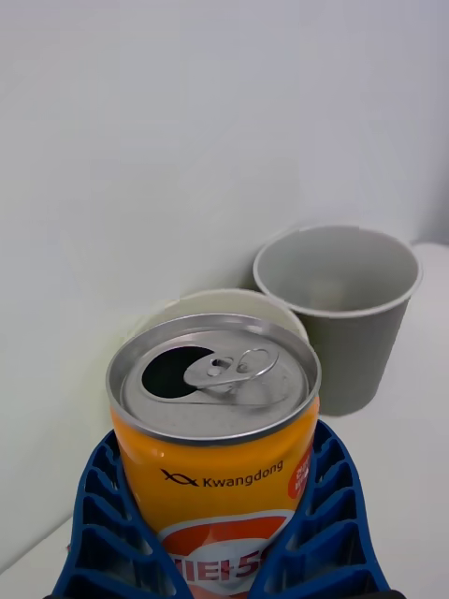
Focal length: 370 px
In this picture, how far from the camera is the point at (342, 144)?
a. 26.1 cm
b. 53.7 cm
=> b.
In this image, which is closer: the point at (131, 80) or the point at (423, 461)?
a. the point at (131, 80)
b. the point at (423, 461)
=> a.
quick check: the point at (175, 215) or the point at (322, 117) closer to cam?
a. the point at (175, 215)
b. the point at (322, 117)
=> a.
